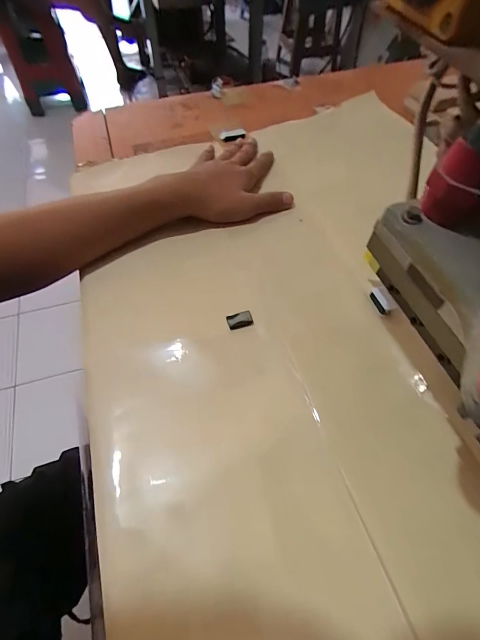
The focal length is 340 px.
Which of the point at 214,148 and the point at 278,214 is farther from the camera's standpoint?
the point at 214,148

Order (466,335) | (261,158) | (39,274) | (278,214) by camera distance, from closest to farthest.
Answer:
(466,335) → (39,274) → (278,214) → (261,158)

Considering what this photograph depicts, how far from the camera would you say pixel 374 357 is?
1.000 feet

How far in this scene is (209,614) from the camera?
0.687 feet

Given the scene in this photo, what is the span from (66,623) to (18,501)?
167mm

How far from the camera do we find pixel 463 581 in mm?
201

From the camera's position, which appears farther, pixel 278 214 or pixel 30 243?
pixel 278 214

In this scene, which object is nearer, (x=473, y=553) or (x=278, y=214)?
(x=473, y=553)

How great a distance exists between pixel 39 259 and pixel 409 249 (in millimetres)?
324

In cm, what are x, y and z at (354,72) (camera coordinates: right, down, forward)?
(19.9, -43.0, 59.7)

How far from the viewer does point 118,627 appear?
0.205 meters

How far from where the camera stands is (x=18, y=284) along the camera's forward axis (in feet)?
1.107

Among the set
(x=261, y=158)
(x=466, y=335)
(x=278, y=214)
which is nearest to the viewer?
(x=466, y=335)

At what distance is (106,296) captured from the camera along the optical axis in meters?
0.368

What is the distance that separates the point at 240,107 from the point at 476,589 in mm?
622

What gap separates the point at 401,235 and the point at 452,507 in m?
0.177

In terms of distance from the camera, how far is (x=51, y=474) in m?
0.504

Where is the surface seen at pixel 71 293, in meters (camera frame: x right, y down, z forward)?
(-0.175, -0.028, 0.356)

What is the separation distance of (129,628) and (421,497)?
0.197 meters

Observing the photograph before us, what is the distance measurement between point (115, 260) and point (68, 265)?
0.046m

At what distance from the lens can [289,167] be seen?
48.3 cm

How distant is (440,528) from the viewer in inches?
8.46

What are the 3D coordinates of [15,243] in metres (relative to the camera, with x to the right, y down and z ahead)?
(-0.211, -0.072, 0.323)
